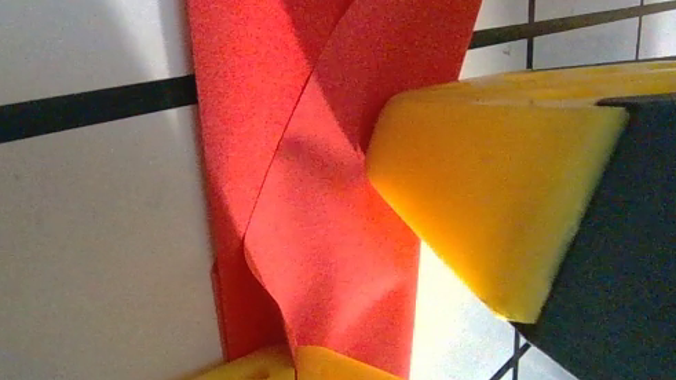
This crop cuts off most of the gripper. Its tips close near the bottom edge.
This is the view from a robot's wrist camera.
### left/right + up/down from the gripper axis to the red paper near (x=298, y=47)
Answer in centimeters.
0.1 right and 5.2 up

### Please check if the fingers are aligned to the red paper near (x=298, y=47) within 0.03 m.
no

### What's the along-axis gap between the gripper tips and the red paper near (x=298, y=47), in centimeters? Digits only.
1.6

